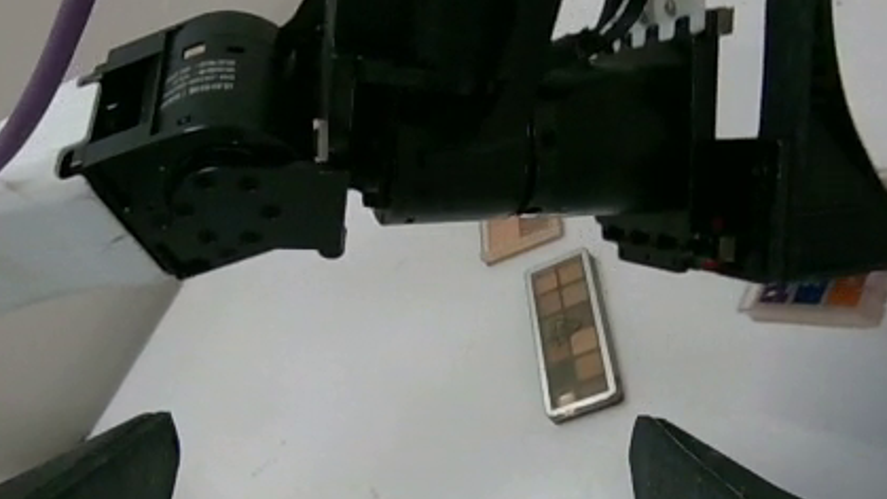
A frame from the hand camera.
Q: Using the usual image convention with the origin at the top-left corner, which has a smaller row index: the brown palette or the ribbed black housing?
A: The ribbed black housing.
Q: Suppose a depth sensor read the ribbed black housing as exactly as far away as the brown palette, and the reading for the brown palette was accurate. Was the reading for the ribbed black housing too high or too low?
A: Too high.
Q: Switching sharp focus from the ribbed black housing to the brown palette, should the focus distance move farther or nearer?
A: Farther.
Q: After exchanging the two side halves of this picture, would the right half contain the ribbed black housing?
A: No.
